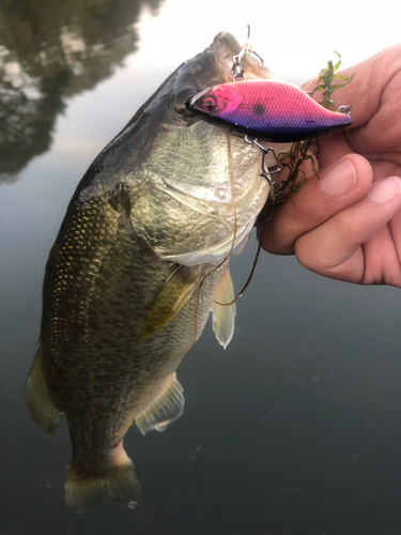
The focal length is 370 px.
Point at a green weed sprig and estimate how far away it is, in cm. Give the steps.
Position in the image: (307, 144)
Endpoints: (271, 213), (339, 55)
Apparent span = √((339 - 271)² + (213 - 55)²) = 172 px
True span ≈ 7.7 cm
Distance = focal length · true span / apparent span = 370 · 7.7 / 172 = 16.6 cm
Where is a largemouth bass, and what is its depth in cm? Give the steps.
Position in the image: (141, 274)
Endpoints: (67, 502), (225, 33)
Apparent span = √((225 - 67)² + (502 - 33)²) = 495 px
True span ≈ 24.5 cm
Distance = focal length · true span / apparent span = 370 · 24.5 / 495 = 18.3 cm
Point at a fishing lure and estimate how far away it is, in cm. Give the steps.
Position in the image: (268, 109)
Endpoints: (191, 98), (350, 122)
Apparent span = √((350 - 191)² + (122 - 98)²) = 161 px
True span ≈ 5.4 cm
Distance = focal length · true span / apparent span = 370 · 5.4 / 161 = 12.4 cm
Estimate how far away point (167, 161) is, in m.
0.155
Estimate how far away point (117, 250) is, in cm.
17.5
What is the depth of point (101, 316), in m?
0.193
